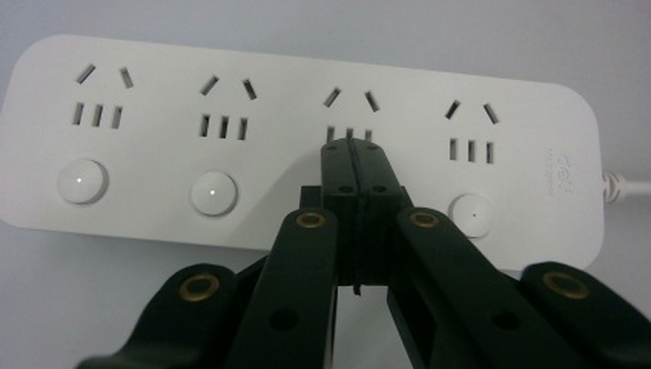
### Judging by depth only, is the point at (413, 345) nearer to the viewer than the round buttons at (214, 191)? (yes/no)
Yes

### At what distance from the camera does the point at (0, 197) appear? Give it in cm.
Around 10.5 cm

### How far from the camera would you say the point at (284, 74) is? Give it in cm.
Around 11.5 cm

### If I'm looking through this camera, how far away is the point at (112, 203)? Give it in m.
Around 0.106 m

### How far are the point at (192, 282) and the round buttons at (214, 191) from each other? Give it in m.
Around 0.047 m

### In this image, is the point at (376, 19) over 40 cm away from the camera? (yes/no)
No

